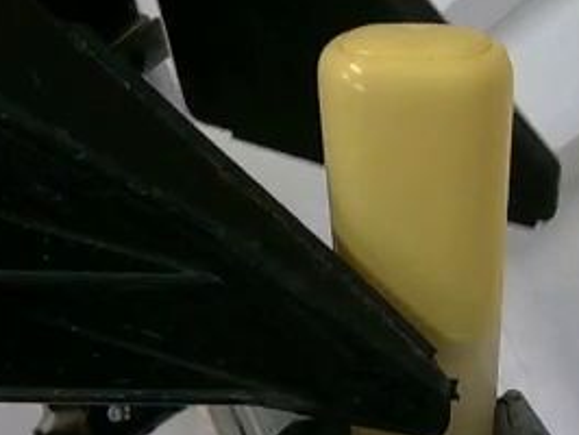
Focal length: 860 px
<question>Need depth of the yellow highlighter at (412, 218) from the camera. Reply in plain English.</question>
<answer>I'd estimate 0.108 metres.</answer>
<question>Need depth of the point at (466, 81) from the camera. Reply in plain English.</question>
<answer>I'd estimate 0.098 metres.</answer>
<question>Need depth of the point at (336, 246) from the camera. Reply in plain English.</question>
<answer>I'd estimate 0.119 metres.</answer>
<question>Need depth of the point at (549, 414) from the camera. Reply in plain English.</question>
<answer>I'd estimate 0.359 metres.</answer>
